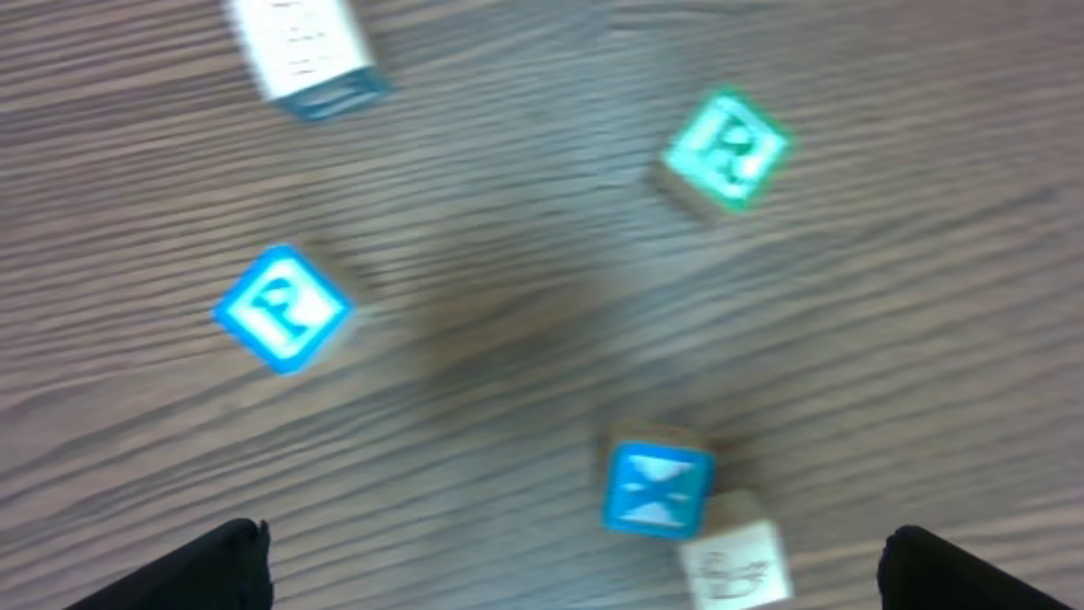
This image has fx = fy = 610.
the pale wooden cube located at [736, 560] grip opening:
1.3 inches
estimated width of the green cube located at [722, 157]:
1.2 inches
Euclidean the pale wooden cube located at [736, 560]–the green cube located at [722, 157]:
5.1 inches
